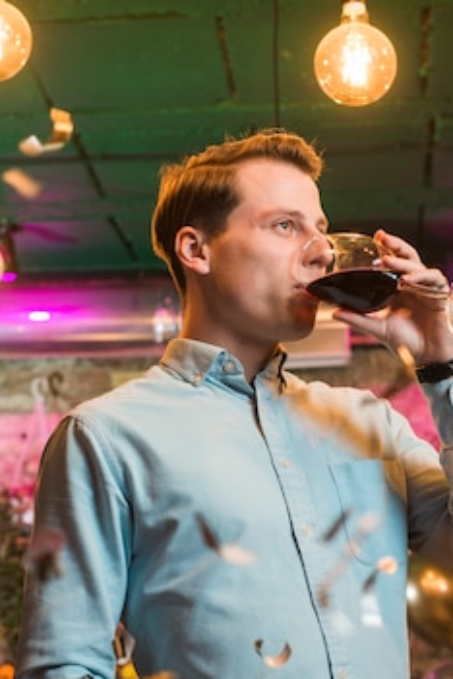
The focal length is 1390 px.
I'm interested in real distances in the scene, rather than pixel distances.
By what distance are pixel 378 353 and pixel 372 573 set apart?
15.9 feet

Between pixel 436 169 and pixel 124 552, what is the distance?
357cm

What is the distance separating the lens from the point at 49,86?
14.2ft

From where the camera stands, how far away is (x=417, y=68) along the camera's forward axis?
166 inches

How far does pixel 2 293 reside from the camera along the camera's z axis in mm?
5649

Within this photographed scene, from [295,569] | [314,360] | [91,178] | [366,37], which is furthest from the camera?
[314,360]

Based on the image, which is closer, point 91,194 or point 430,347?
point 430,347

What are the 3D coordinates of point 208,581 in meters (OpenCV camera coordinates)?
(-0.02, 0.28, 1.58)

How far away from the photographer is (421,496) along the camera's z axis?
5.78 feet

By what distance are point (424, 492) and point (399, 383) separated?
494mm

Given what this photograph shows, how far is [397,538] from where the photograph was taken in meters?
1.71

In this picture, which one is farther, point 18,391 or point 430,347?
point 18,391

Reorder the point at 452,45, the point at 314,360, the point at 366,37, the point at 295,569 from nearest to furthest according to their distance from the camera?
the point at 295,569
the point at 366,37
the point at 452,45
the point at 314,360

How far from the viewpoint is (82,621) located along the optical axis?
62.4 inches

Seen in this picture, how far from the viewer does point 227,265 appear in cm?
182

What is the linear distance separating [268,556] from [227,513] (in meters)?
0.07

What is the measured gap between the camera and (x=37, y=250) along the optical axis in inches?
234

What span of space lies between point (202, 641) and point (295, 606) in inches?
4.5

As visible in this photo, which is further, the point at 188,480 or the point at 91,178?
the point at 91,178

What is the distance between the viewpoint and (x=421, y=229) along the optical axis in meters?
5.62

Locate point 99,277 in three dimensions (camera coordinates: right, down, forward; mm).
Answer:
(-558, -272, 6152)

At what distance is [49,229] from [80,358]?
3.48ft

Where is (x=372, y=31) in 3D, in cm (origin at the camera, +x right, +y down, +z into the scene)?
(28, -59, 269)
